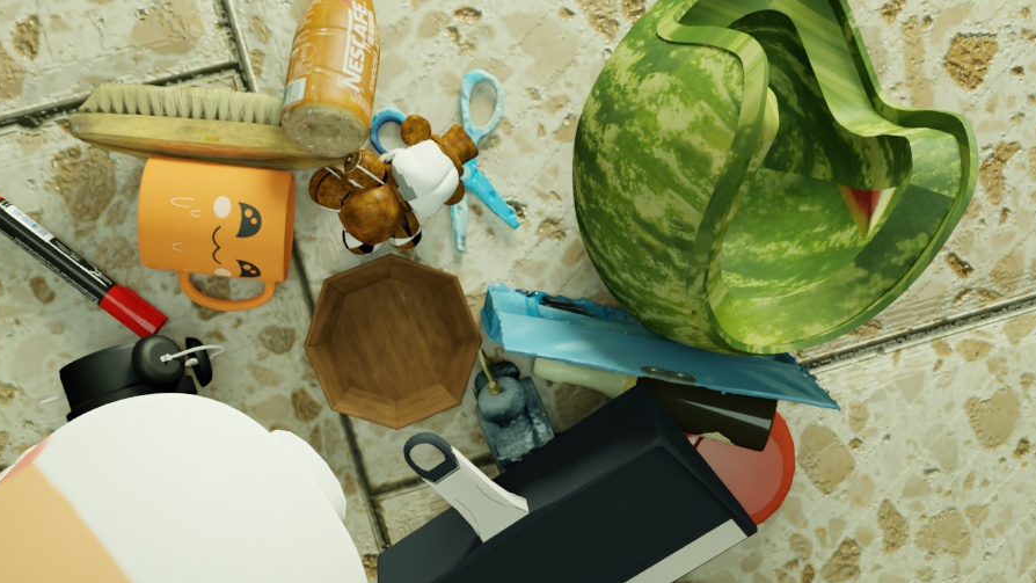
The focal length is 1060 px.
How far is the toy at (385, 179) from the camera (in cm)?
76.0
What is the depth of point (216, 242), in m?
0.719
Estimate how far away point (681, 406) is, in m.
0.785
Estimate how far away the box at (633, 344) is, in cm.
75.2
